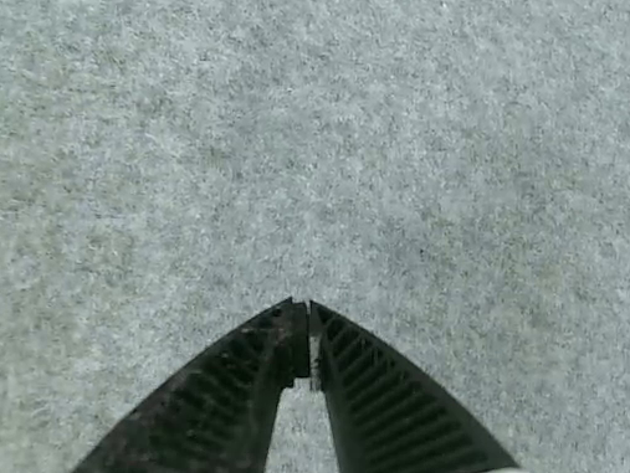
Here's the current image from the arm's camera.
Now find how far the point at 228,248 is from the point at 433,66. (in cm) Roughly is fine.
About 13cm.
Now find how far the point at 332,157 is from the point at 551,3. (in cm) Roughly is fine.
About 15cm.
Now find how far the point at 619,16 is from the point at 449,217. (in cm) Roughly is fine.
About 15cm.
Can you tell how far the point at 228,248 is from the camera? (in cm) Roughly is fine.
The depth is 24cm.
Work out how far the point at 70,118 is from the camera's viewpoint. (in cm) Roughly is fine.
I'd say 23cm.
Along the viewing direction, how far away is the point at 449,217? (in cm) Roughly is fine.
It's about 26cm away.
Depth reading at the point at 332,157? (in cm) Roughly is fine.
Close to 25cm.
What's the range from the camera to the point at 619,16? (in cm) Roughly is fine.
It's roughly 30cm from the lens.
